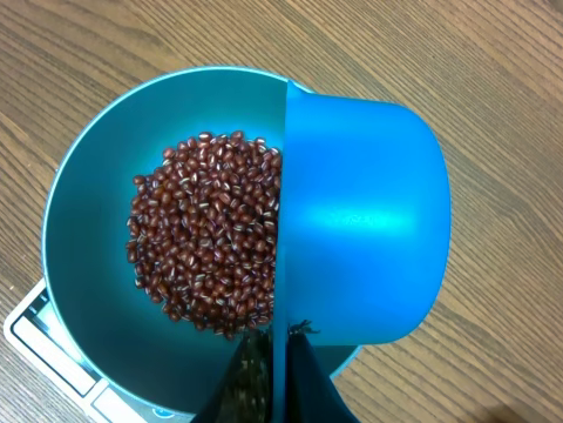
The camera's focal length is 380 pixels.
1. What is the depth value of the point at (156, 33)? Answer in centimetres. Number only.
28.7
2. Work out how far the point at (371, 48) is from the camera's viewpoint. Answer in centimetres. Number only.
30.1
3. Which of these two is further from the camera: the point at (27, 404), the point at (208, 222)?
point at (27, 404)
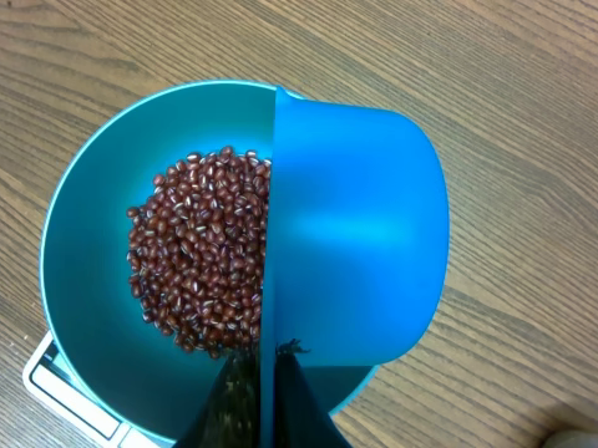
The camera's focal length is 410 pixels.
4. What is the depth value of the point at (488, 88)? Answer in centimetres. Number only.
30.4
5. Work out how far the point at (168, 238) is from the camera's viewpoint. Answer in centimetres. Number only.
22.3
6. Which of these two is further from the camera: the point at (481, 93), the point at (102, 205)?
point at (481, 93)
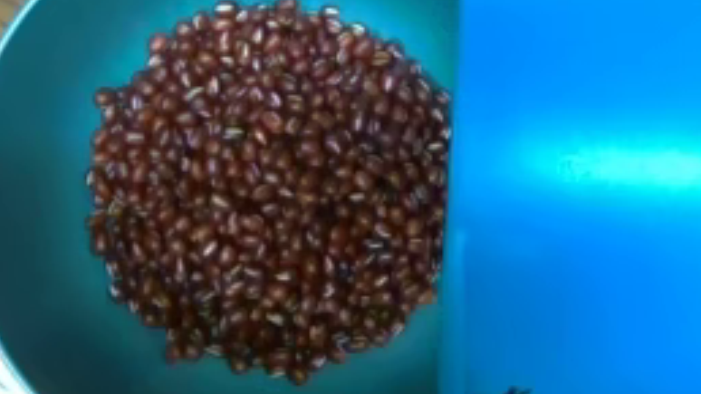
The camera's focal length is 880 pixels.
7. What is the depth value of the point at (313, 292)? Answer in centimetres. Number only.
28.8
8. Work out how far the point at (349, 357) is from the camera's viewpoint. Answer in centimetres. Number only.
29.8
